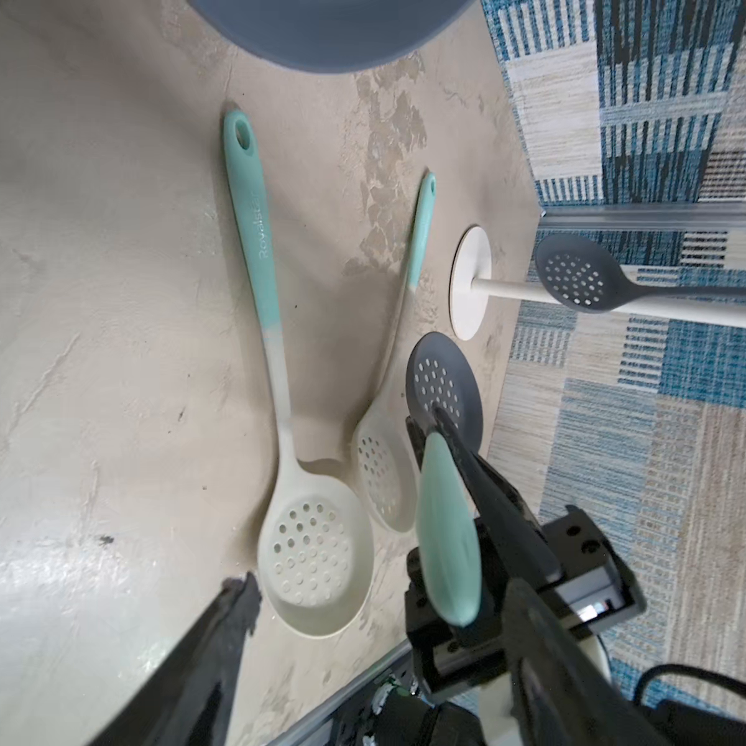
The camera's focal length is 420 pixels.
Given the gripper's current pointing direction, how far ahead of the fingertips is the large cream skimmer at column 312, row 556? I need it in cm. 15.5 cm.
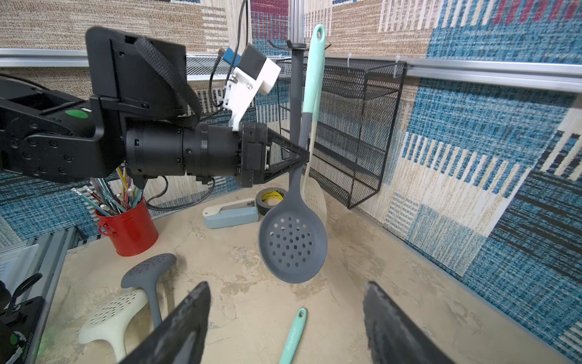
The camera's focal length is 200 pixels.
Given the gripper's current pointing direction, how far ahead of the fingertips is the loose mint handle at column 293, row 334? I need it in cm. 14.1 cm.
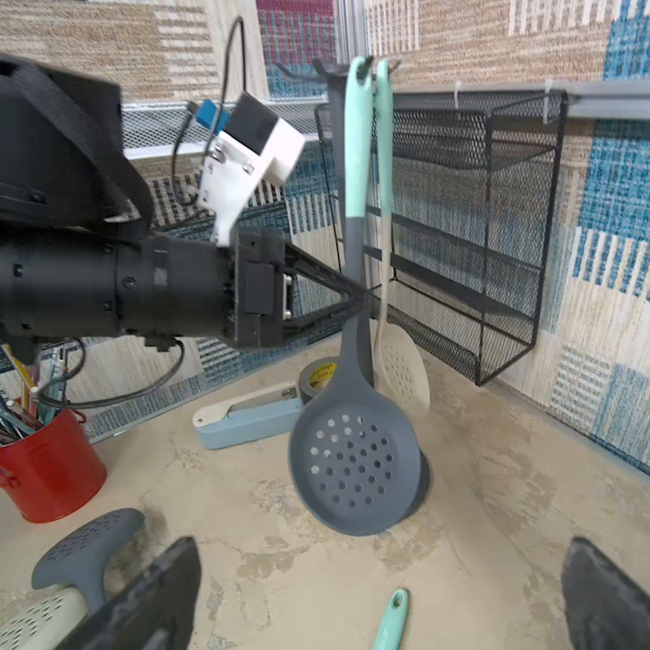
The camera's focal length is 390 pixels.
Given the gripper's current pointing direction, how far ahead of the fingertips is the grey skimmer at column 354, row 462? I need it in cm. 19.1 cm.
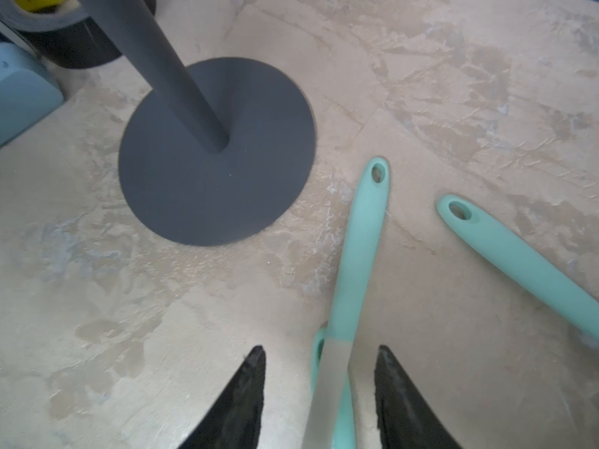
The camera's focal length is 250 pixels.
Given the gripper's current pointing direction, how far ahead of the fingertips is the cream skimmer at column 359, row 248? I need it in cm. 6.6 cm.
